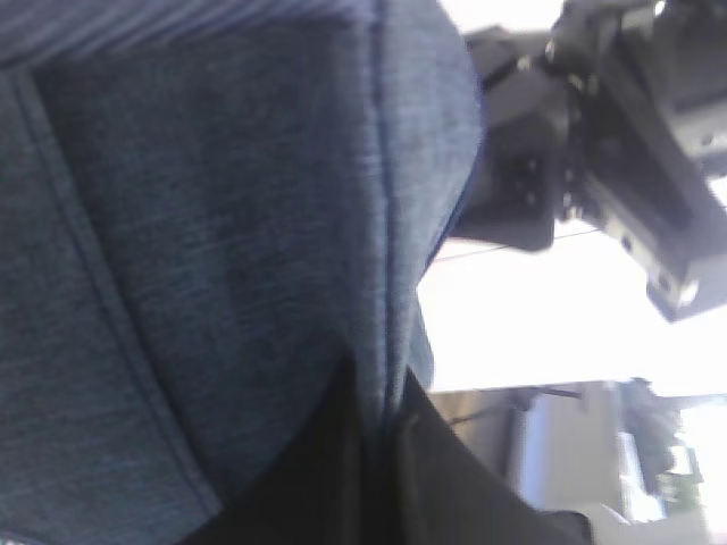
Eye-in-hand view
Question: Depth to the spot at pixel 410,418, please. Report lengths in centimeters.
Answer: 9.1 centimeters

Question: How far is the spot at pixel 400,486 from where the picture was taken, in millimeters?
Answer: 74 millimeters

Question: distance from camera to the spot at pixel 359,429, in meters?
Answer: 0.089 meters

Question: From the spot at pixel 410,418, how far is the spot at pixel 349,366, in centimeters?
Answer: 2.1 centimeters

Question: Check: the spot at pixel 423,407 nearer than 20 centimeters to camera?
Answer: Yes

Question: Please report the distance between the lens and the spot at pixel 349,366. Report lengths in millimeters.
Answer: 109 millimeters

